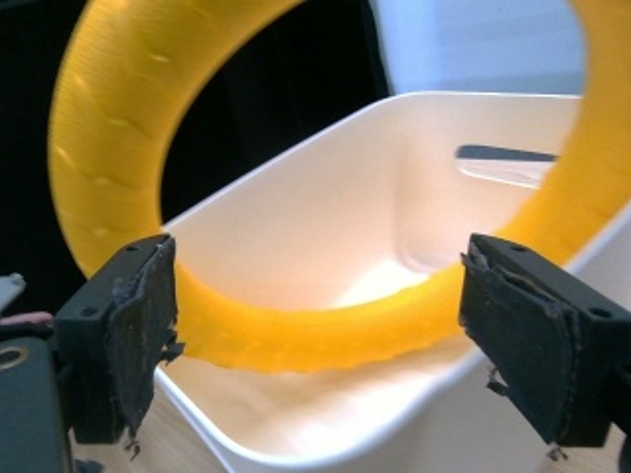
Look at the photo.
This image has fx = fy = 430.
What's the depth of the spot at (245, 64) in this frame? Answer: 1488 millimeters
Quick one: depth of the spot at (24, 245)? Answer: 1095 millimeters
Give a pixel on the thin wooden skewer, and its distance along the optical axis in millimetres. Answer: No thin wooden skewer in this image
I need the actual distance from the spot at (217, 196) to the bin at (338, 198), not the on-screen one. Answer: 97 millimeters
